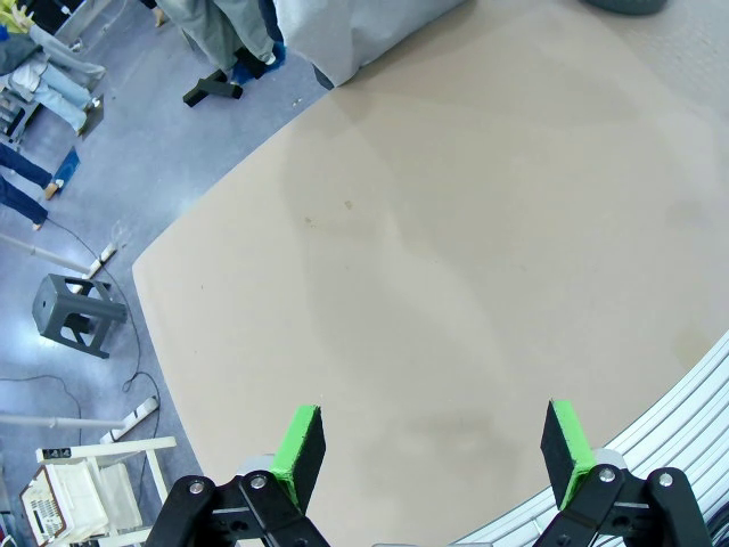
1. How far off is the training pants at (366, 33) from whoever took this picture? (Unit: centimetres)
50.2 centimetres
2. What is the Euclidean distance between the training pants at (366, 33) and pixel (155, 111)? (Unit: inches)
89.7 inches
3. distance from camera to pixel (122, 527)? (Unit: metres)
1.341 metres
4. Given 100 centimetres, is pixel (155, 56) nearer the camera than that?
Nope
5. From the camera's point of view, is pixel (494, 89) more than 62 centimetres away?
Nope
